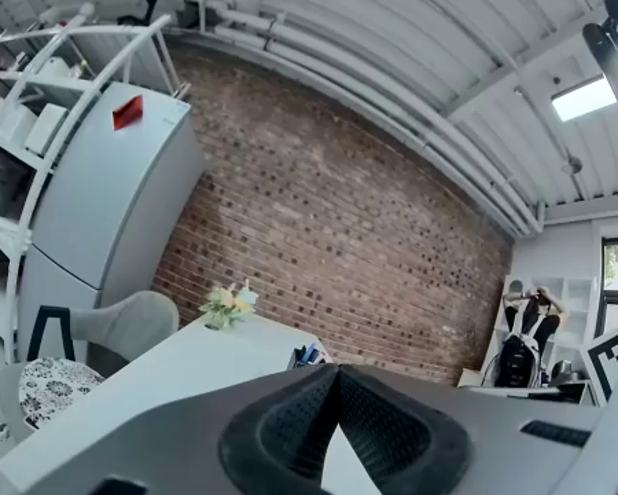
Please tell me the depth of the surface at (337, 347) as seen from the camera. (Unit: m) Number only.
1.43
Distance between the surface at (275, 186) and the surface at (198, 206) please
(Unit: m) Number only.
0.54
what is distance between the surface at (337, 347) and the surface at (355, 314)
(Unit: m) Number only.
0.28
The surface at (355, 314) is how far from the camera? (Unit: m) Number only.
1.49
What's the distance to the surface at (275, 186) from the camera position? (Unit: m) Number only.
1.44
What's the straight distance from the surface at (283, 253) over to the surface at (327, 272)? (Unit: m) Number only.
0.34
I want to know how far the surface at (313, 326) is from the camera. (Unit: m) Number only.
1.41
